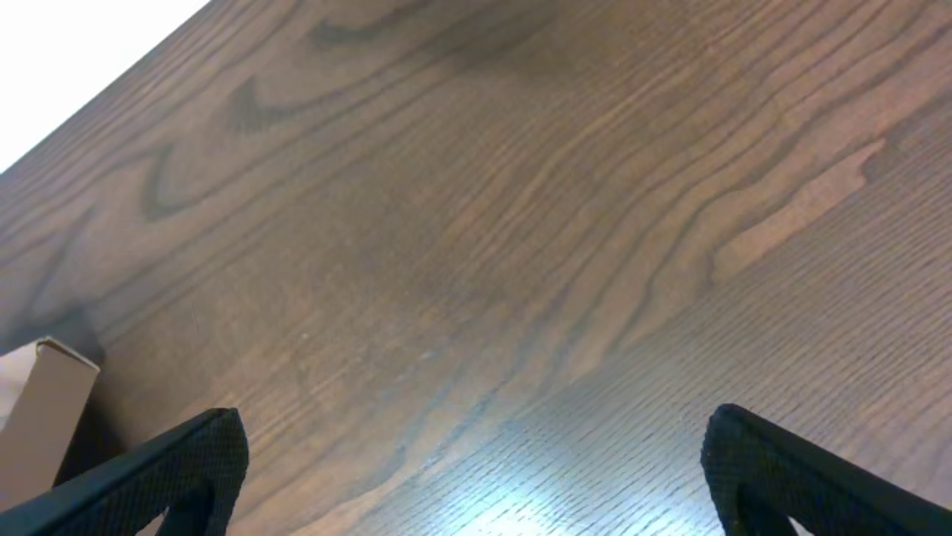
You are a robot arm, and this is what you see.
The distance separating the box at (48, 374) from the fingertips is 338 mm.
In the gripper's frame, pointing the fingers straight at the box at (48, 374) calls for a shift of 268 mm left and 116 mm down.
